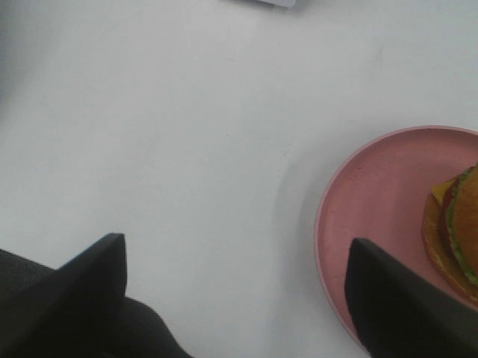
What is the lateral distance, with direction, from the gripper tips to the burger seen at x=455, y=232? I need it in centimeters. Approximately 13.9 cm right.
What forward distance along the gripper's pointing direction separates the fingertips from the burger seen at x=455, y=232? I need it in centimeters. 11.8 cm forward.
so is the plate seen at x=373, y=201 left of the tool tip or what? No
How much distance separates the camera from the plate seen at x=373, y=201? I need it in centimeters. Estimated at 30.4 cm.
